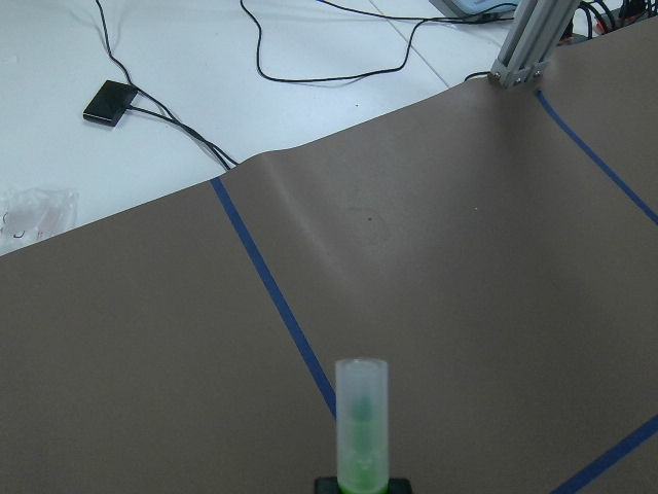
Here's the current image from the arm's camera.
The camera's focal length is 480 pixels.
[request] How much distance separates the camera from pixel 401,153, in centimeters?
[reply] 52.9 cm.
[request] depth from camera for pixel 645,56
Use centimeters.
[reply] 64.4 cm.
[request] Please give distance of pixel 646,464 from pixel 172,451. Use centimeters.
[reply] 38.1 cm.
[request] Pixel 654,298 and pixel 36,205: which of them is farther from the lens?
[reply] Pixel 36,205.
